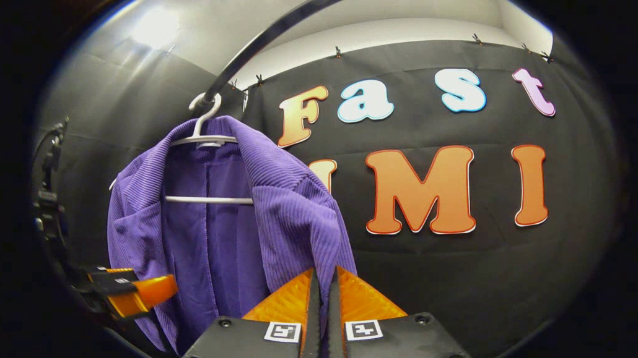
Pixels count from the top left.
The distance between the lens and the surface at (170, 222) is 23.1 centimeters.
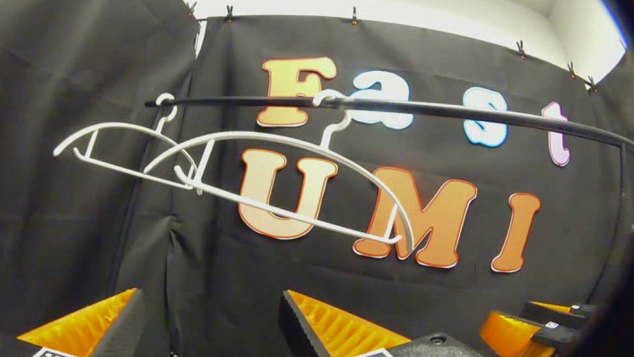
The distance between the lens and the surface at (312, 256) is 84.2 centimeters.
